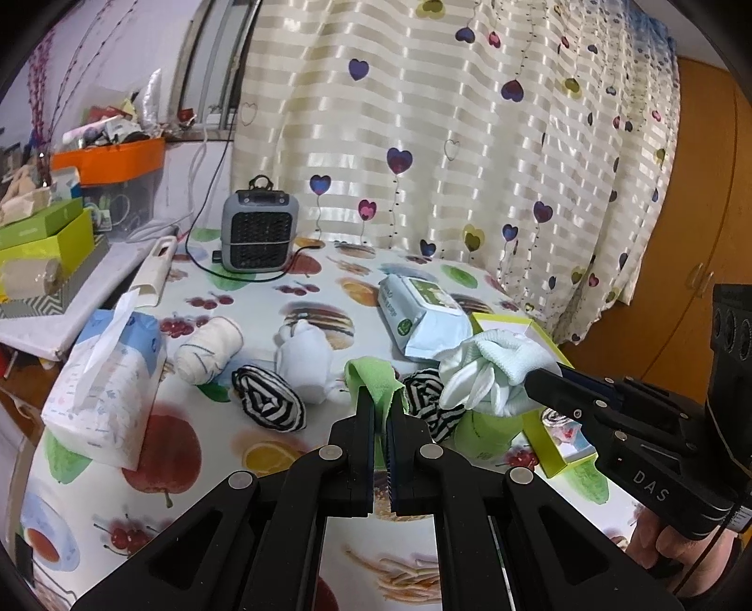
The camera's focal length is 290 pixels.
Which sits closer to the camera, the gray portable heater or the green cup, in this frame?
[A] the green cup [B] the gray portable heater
[A]
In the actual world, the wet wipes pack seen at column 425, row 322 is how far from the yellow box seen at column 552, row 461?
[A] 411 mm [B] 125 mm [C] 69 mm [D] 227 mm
[D]
